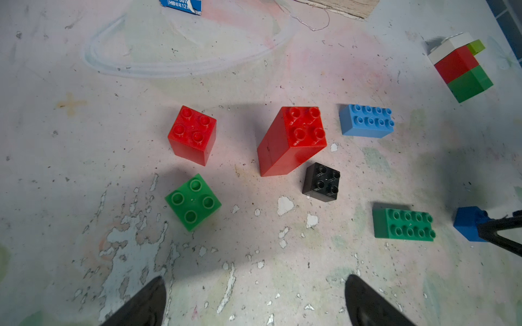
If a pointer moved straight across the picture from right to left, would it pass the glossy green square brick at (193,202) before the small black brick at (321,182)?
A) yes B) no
B
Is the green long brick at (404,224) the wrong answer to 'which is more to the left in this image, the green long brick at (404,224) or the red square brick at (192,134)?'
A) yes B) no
A
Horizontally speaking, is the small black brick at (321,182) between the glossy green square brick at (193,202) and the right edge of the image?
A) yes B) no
A
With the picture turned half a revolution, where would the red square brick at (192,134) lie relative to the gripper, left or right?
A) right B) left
A
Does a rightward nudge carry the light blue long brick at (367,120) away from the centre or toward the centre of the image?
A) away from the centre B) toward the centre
A
